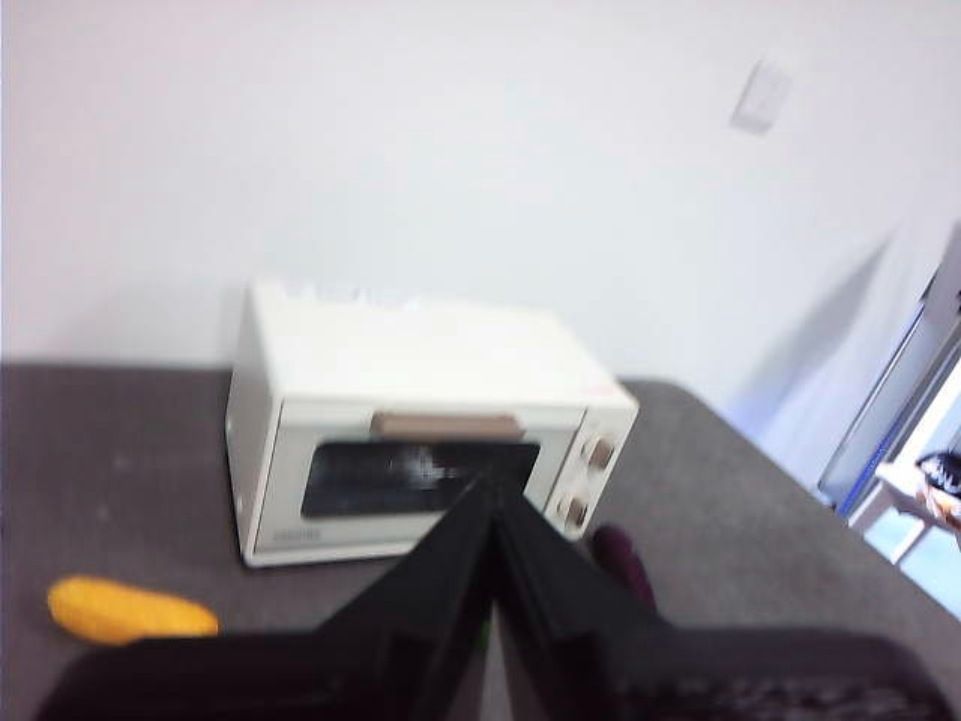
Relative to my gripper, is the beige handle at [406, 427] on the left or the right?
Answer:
left
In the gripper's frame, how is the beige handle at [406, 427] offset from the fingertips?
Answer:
7.1 cm to the left, 17.5 cm down, 39.9 cm forward
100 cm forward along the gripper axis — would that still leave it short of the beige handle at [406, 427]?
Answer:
No
